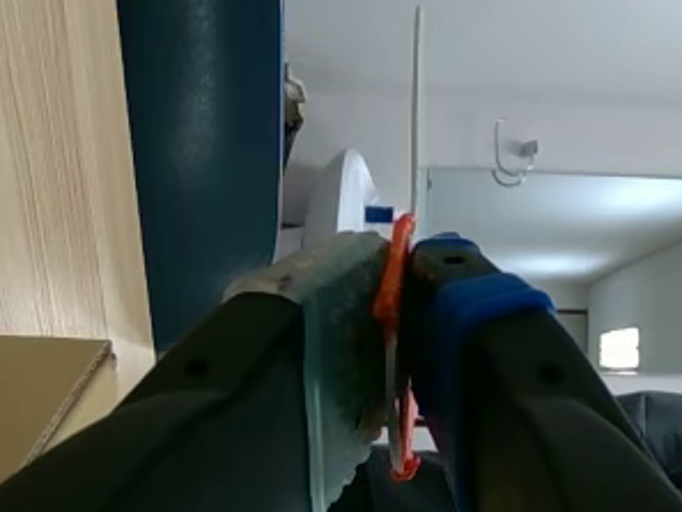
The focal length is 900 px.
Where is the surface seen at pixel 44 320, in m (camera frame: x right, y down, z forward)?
(-0.137, 0.030, 0.450)

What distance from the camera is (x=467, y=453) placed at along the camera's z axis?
0.327ft

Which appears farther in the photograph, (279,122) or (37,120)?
(279,122)

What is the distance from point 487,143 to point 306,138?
0.56m

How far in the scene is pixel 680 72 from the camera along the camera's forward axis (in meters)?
2.35

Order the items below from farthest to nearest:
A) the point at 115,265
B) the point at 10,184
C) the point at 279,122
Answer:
the point at 279,122 > the point at 115,265 > the point at 10,184

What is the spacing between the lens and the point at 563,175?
2.64 meters

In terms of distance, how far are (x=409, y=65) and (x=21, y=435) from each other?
7.965ft

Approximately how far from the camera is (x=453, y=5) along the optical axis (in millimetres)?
2134

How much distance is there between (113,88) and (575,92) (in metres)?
2.25

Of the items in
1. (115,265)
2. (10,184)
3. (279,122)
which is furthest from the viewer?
(279,122)

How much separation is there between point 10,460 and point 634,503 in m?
0.15

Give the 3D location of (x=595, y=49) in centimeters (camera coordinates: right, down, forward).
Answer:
(66.6, -54.4, 228.5)

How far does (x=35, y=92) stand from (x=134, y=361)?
0.21m

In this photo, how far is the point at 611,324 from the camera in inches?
121.15

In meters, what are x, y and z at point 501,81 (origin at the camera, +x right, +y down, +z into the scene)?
(0.464, -0.505, 2.557)

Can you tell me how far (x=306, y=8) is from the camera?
2244 mm

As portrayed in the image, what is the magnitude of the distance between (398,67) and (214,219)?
1992mm

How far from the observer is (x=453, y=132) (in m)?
2.73

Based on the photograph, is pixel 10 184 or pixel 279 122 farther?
pixel 279 122

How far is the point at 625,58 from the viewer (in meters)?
2.31

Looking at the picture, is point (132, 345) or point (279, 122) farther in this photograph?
point (279, 122)

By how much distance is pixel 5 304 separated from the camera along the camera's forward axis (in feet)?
1.35
